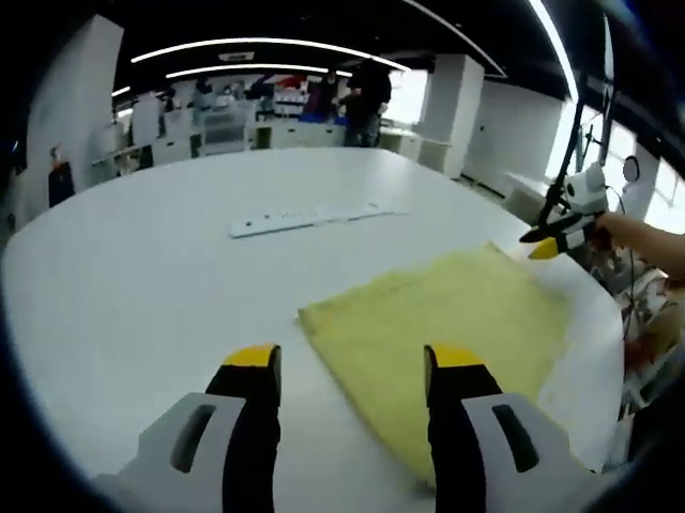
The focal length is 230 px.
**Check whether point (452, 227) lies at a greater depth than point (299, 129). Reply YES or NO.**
NO

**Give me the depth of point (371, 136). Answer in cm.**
217.1 centimetres

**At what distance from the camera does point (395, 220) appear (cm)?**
39.8 centimetres

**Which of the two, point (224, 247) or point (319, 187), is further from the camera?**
point (319, 187)

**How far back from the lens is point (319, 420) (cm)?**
12.6 centimetres

